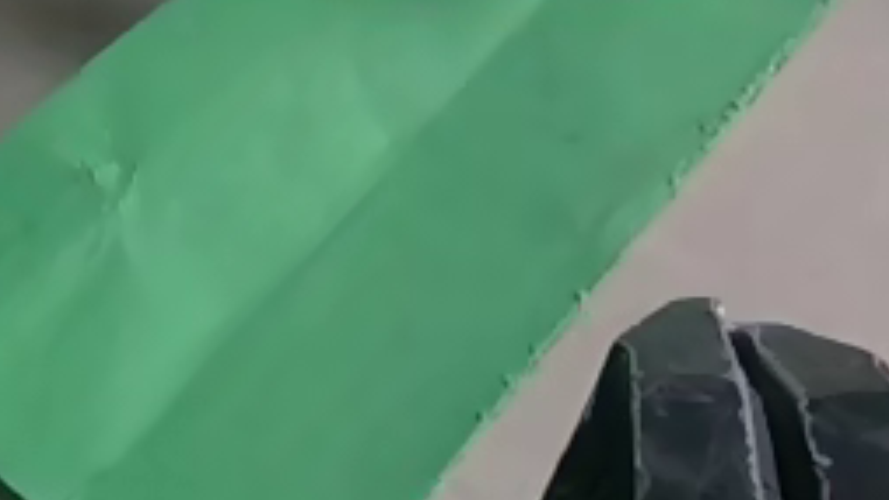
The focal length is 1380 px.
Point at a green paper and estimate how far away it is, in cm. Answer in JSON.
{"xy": [232, 295], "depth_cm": 18.1}
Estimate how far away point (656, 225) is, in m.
0.191
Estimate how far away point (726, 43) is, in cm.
21.6
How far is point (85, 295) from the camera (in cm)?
17.0
